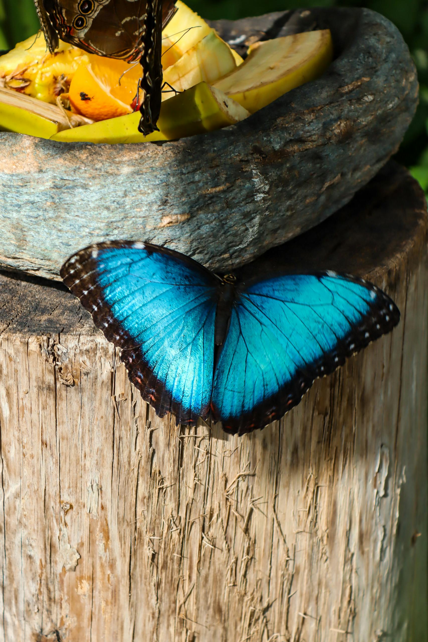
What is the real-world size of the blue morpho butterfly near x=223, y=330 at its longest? Maybe 119 mm.
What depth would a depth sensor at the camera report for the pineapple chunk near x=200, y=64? It's roughly 394 mm from the lens.
